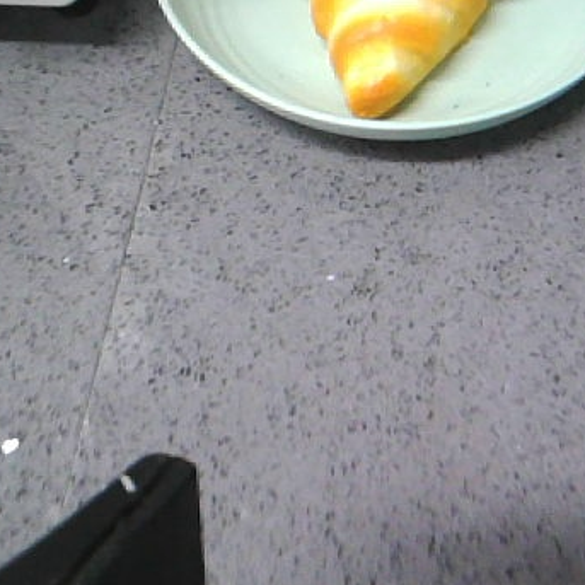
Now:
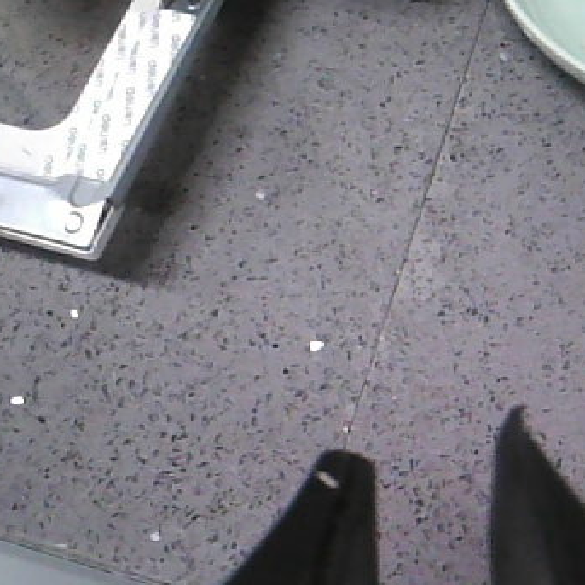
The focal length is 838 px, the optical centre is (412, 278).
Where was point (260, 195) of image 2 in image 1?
out of view
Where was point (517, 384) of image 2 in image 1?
[241, 443]
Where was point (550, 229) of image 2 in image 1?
[264, 266]
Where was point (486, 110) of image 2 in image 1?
[185, 150]
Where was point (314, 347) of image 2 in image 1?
[8, 448]
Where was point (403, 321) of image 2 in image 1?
[109, 398]
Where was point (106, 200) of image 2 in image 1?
out of view
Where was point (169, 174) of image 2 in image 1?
out of view
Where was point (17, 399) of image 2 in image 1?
out of view
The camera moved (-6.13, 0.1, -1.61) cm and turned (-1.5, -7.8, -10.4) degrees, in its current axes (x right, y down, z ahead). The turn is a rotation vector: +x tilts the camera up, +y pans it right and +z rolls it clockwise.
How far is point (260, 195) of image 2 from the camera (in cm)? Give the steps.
In image 1: out of view, so can't triangulate
Estimated depth ≈ 32.4 cm
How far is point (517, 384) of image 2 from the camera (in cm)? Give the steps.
In image 1: (241, 443)
Lens distortion: small
With the camera's turn undone = (241, 443) rotated by (1.5, 7.8, 10.4) degrees = (333, 395)
Disparity in x = 333 - 517 = -184 px
Pixels from centre = 333 - 412 = -79 px
Depth = (focal length * move right - pixels from centre * move ahead) / disparity = (838 * (-6.13) - (-79) * (-1.61)) / (-184) = (-5136.94 - 127.19) / (-184) = -5264.13 / (-184) = 28.6 cm
